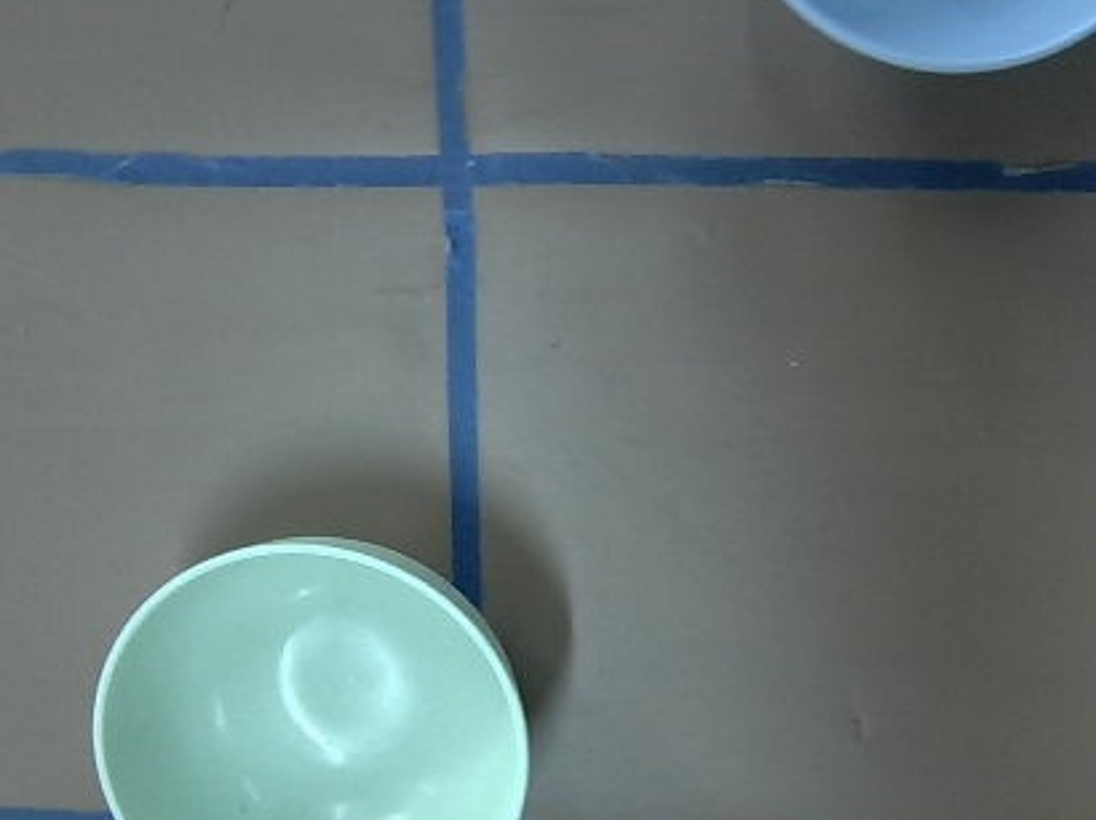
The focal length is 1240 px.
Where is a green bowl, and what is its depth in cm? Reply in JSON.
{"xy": [306, 690], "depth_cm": 43.4}
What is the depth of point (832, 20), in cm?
34.0
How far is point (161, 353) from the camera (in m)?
0.418
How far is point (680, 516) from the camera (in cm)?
42.7
